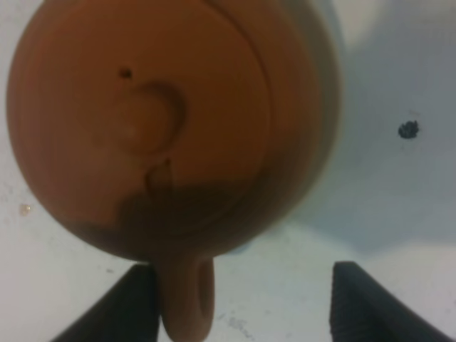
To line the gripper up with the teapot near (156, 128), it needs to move 1.9 centimeters to the left.
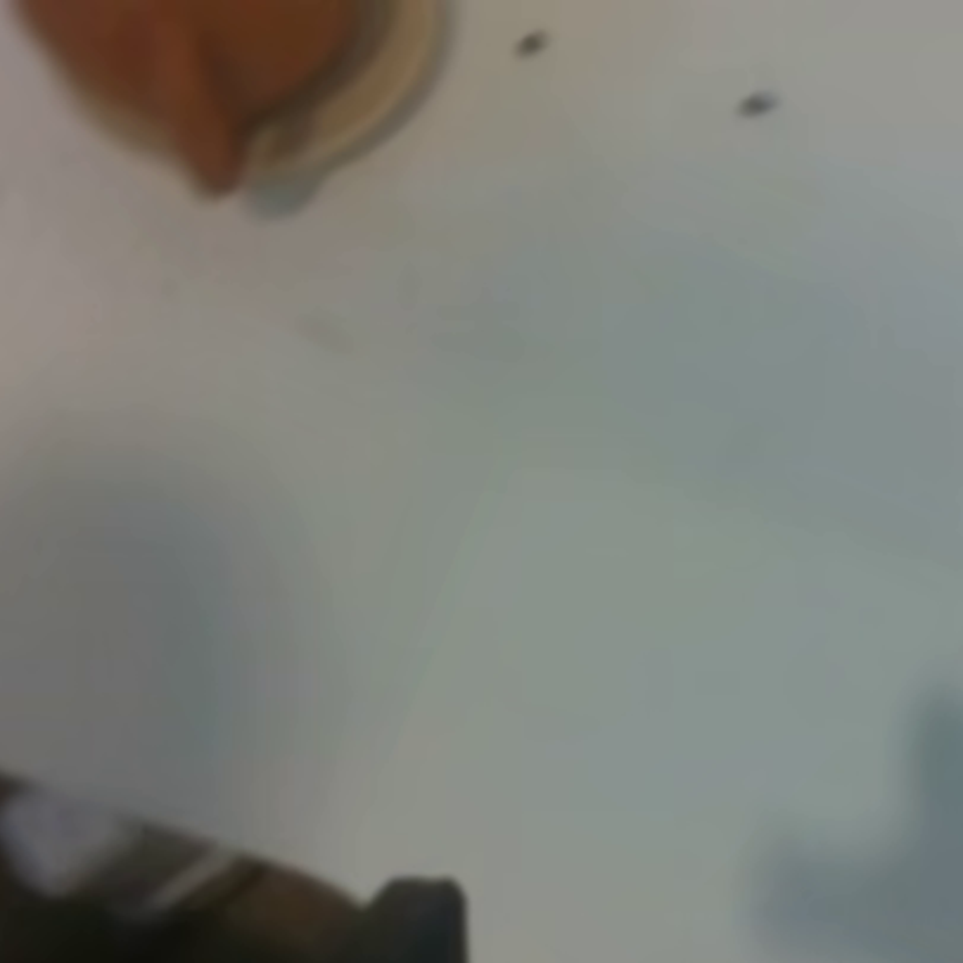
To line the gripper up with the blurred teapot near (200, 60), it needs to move 10.8 centimeters to the left.
